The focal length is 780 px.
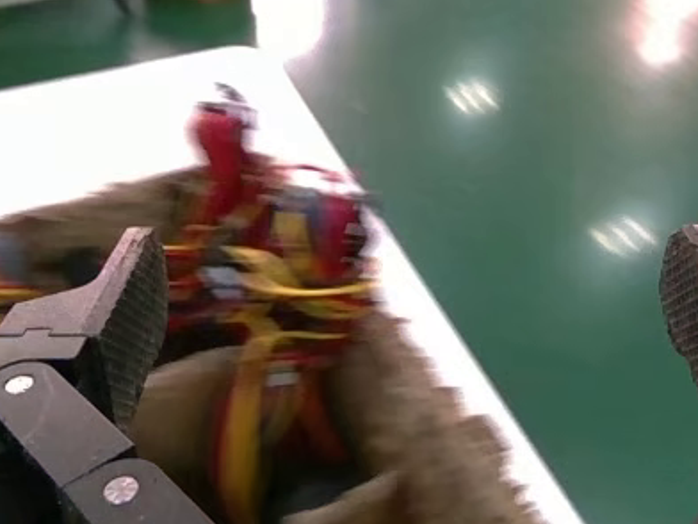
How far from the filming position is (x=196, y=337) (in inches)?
13.13

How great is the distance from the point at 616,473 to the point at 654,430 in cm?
12.8

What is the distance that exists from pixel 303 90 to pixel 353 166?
443 millimetres

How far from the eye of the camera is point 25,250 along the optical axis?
0.984ft

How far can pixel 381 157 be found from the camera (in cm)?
212.6

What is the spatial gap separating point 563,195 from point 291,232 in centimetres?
176.8

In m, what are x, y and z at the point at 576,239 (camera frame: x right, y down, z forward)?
(0.543, -0.056, 1.852)

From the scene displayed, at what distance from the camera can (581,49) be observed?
2.54m

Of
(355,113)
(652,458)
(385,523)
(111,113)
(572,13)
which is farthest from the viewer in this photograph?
(572,13)

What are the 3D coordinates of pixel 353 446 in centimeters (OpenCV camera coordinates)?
(0.2, 6.8, 29.6)

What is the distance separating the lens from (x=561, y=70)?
8.014 ft

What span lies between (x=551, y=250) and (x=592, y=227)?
0.14 metres

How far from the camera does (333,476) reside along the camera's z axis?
307 mm

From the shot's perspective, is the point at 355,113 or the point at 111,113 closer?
the point at 111,113

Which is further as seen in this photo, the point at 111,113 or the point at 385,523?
the point at 111,113

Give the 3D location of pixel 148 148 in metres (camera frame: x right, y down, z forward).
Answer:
(-0.223, -0.127, 0.864)

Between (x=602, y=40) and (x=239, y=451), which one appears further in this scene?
(x=602, y=40)

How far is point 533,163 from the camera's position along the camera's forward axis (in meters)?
2.08

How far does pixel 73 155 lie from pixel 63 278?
0.58m

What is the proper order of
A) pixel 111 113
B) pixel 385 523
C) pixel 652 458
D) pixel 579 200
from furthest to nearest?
pixel 579 200 > pixel 652 458 > pixel 111 113 > pixel 385 523

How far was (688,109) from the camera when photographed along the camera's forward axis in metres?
2.25

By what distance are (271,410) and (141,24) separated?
2752 millimetres

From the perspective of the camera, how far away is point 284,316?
0.958 feet
